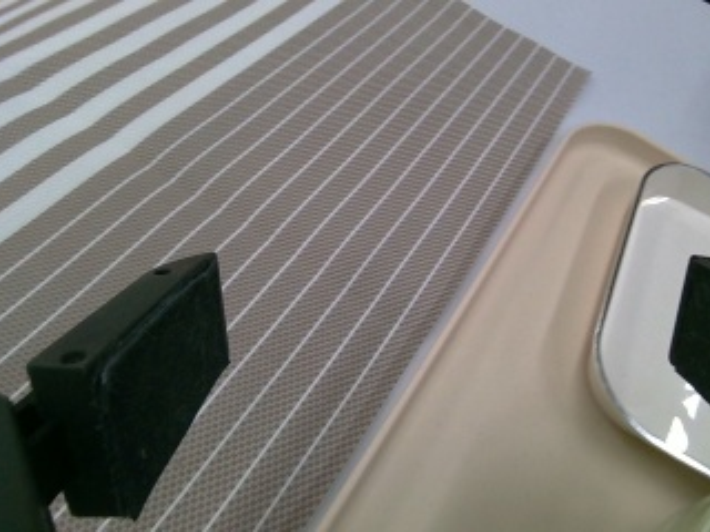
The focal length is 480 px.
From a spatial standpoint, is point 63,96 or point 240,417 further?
point 63,96

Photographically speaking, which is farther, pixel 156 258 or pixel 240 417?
pixel 156 258

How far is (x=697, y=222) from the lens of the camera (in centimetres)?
23.7

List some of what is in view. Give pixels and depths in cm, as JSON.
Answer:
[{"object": "white square dish", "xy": [648, 322], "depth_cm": 20.0}, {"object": "striped placemat", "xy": [262, 200], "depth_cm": 20.9}]

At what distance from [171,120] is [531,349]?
186mm

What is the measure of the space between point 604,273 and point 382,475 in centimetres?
13.5

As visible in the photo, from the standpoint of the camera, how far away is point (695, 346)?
80 millimetres

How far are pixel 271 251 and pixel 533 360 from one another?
113 millimetres

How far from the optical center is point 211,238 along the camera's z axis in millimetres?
198

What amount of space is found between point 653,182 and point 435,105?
0.123 metres

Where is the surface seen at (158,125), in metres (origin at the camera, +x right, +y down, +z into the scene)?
(-0.087, -0.063, 0.222)

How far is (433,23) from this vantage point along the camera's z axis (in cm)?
29.6

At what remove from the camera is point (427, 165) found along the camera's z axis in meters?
0.232

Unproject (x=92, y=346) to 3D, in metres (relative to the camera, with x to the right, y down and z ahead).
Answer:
(-0.033, 0.010, 0.064)

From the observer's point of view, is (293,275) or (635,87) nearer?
(293,275)

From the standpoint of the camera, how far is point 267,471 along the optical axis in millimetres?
160

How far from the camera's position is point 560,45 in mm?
306

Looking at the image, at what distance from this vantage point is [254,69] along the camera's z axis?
250 mm
